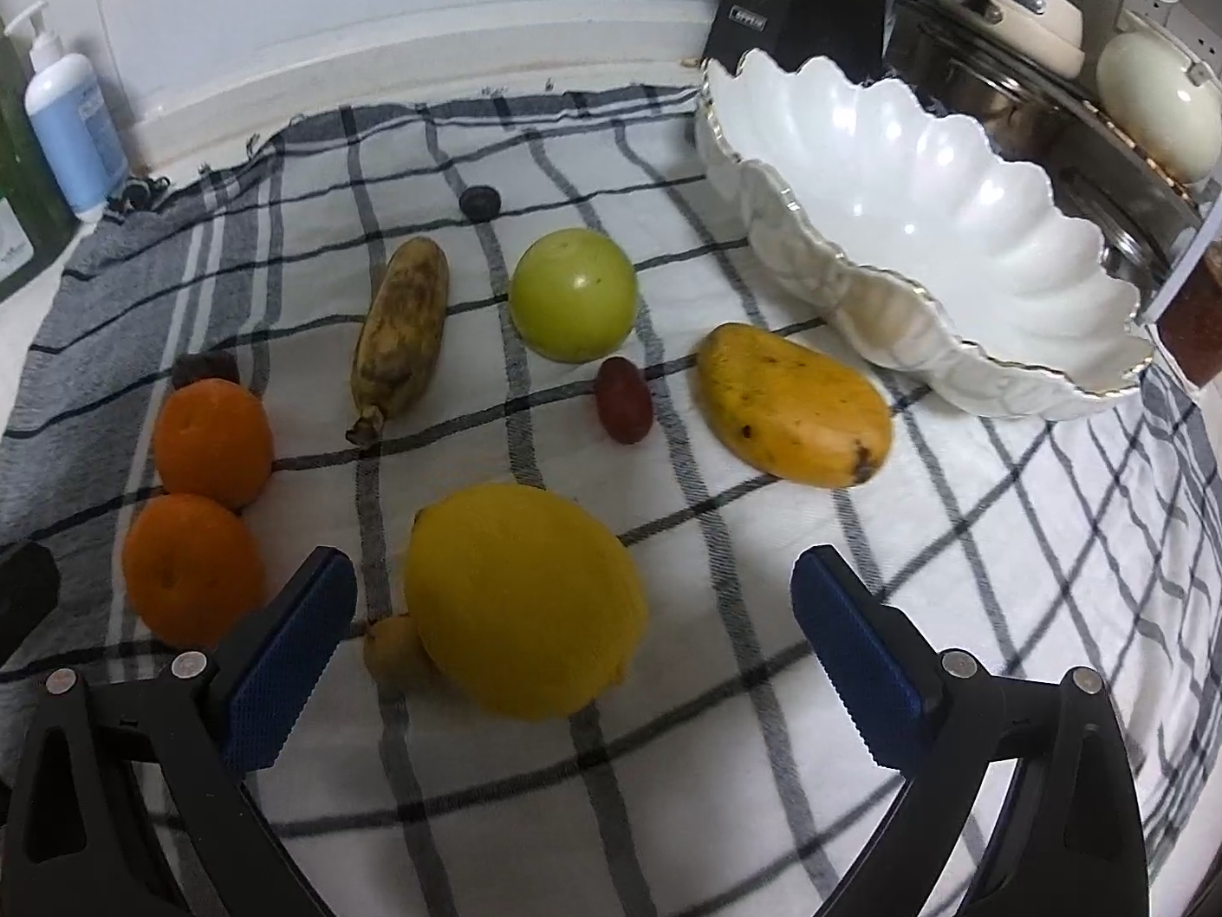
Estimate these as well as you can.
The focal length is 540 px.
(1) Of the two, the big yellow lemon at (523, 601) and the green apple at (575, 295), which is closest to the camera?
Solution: The big yellow lemon.
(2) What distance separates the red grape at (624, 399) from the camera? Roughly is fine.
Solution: 18 centimeters.
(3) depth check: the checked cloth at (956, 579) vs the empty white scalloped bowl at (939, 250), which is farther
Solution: The empty white scalloped bowl.
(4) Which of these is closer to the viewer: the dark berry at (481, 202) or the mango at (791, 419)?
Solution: The mango.
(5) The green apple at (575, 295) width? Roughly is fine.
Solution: 5 centimeters.
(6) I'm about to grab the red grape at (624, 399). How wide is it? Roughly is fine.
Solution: 2 centimeters.
